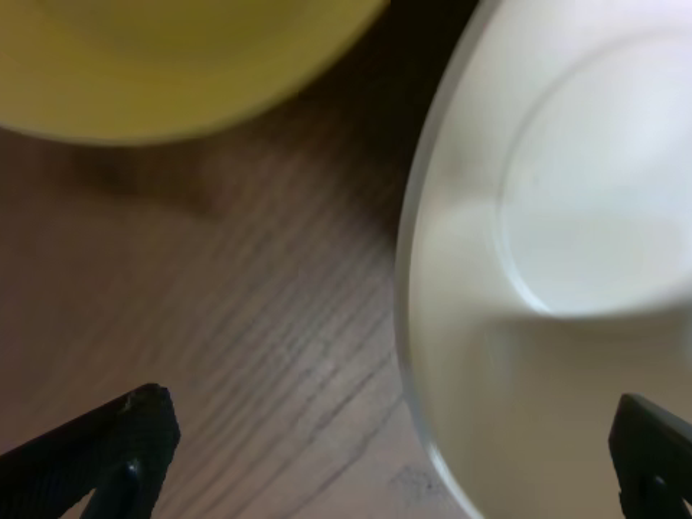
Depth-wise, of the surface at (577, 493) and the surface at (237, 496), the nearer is the surface at (577, 493).
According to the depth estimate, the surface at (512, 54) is 118 mm from the camera.
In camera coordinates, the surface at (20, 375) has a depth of 154 mm.
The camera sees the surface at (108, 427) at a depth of 78 mm.
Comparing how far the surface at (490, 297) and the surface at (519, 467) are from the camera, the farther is the surface at (490, 297).
